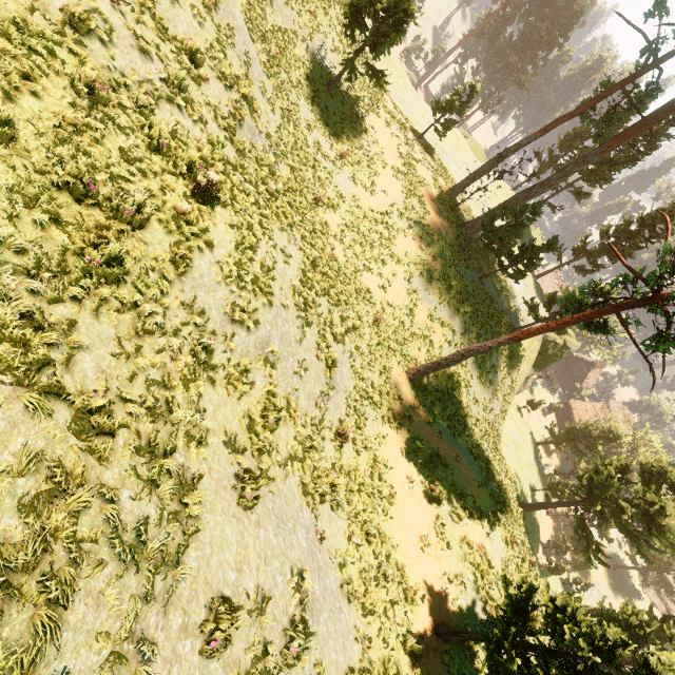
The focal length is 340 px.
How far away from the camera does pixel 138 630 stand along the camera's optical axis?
128 inches

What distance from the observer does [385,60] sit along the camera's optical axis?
37.8m

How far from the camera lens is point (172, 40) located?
873cm

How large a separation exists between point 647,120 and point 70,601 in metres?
34.0

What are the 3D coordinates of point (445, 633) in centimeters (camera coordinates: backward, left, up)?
(-1070, -343, -938)

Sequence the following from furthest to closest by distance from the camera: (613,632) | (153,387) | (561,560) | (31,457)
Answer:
(561,560)
(613,632)
(153,387)
(31,457)

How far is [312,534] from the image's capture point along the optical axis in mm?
8742

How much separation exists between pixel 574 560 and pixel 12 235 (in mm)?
69275

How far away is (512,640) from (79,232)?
13.2m

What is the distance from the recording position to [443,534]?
1377 centimetres

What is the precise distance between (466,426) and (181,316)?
67.1 ft

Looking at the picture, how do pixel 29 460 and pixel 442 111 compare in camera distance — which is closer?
pixel 29 460

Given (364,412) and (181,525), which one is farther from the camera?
(364,412)

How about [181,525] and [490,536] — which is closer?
[181,525]

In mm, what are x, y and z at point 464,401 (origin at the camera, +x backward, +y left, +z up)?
(-23625, -8896, -4467)

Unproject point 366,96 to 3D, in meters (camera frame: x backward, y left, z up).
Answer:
(-26.55, -2.28, 18.96)

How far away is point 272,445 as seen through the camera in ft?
26.9

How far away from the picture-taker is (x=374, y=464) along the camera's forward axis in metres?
14.2

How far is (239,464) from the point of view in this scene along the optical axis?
649 centimetres

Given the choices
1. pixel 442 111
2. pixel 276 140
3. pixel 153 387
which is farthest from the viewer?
pixel 442 111

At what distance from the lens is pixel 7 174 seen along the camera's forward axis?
13.9 feet

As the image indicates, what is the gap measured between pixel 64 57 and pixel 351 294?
1328 centimetres

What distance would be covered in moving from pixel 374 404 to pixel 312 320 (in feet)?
21.8
